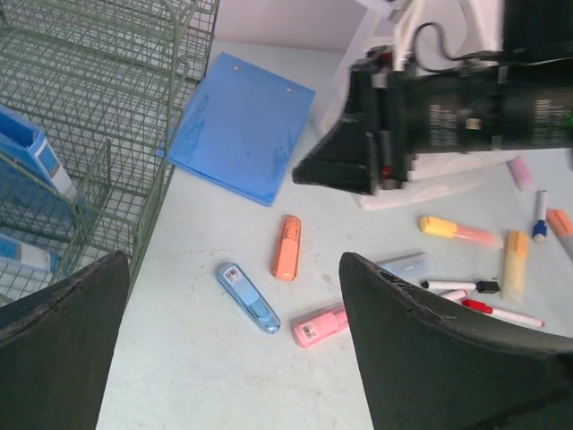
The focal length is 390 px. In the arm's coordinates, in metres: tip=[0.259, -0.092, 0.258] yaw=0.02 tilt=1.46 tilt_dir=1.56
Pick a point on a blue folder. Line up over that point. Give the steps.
Blue folder: pixel (248, 107)
Spot straight below the gripper: (181, 381)
Error right in the picture ≈ 0.070 m
Error up in the picture ≈ 0.369 m
Picture right, in the arm's axes = (cos(yaw), sin(yaw)) = (cos(0.02), sin(0.02)) = (1.000, 0.020)
Picture up, in the arm's axes = (-sin(yaw), cos(yaw)) = (-0.020, 1.000)
Move = error right × picture right + error up × picture up = 0.070 × (1.000, 0.020) + 0.369 × (-0.020, 1.000) = (0.063, 0.370) m
New position = tip + move = (0.259, -0.092) + (0.063, 0.370) = (0.322, 0.278) m
Distance to move = √(0.063² + 0.370²) = 0.375 m
Lined up before the move (within 0.02 m)? 0.375 ≥ 0.02, so no
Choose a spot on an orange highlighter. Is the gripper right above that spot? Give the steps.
Orange highlighter: pixel (287, 251)
Spot straight below the gripper: (181, 381)
Error right in the picture ≈ 0.110 m
Error up in the picture ≈ 0.139 m
Picture right, in the arm's axes = (cos(yaw), sin(yaw)) = (cos(0.02), sin(0.02)) = (1.000, 0.020)
Picture up, in the arm's axes = (-sin(yaw), cos(yaw)) = (-0.020, 1.000)
Move = error right × picture right + error up × picture up = 0.110 × (1.000, 0.020) + 0.139 × (-0.020, 1.000) = (0.107, 0.141) m
New position = tip + move = (0.259, -0.092) + (0.107, 0.141) = (0.366, 0.049) m
Distance to move = √(0.107² + 0.141²) = 0.177 m
Lined up (within 0.02 m)? 0.177 ≥ 0.02, so no
